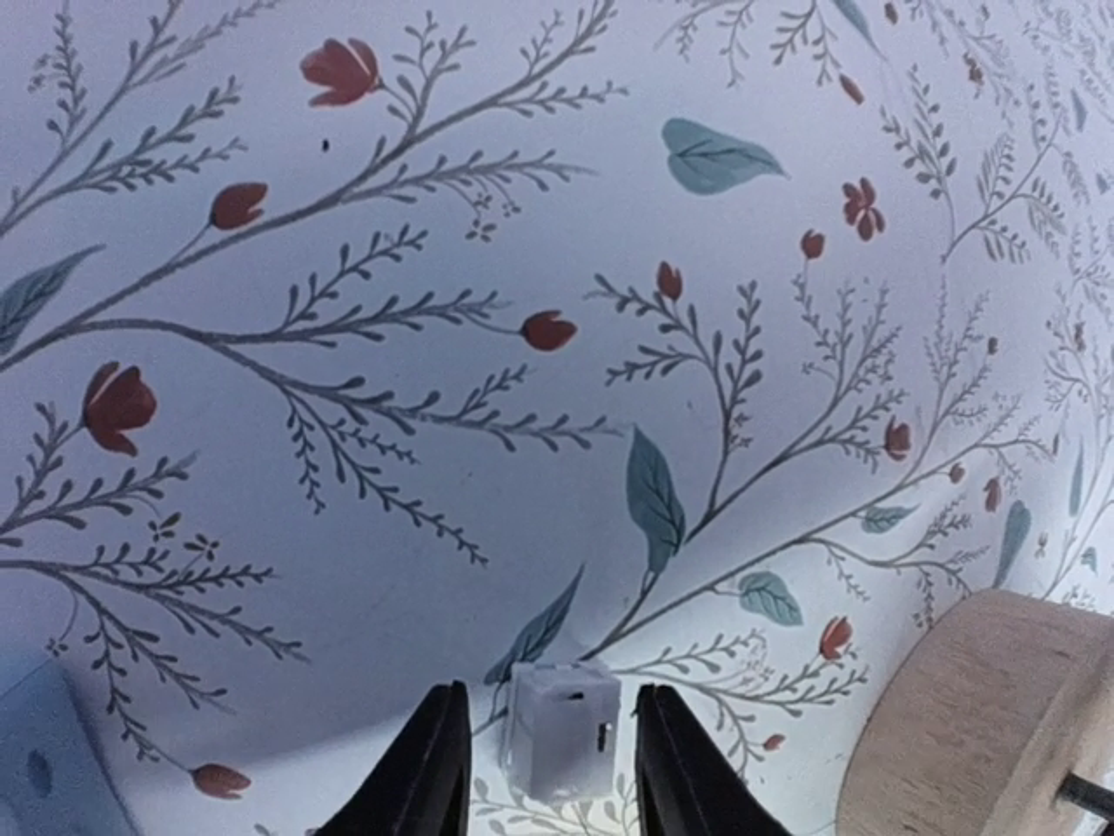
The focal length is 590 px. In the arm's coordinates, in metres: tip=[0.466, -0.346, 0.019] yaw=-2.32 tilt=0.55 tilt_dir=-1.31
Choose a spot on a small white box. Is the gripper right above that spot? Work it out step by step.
Small white box: at (563, 706)
Where the gripper would land: (552, 709)
Gap right in the image ~ 0.002 m
Gap up in the image ~ 0.001 m
Image right, in the arm's axes = (cos(yaw), sin(yaw)) = (cos(-2.32), sin(-2.32)) = (-0.681, -0.732)
Image up, in the arm's axes = (-sin(yaw), cos(yaw)) = (0.732, -0.681)
Move = gap right * image right + gap up * image up = 0.002 * (-0.681, -0.732) + 0.001 * (0.732, -0.681) = (-0.001, -0.002) m
Target = tip + move = (0.466, -0.346) + (-0.001, -0.002) = (0.465, -0.348) m
Length of the move = sqrt((-0.001)**2 + (-0.002)**2) = 0.002 m
Lined up (within 0.02 m)? 0.002 < 0.02, so yes
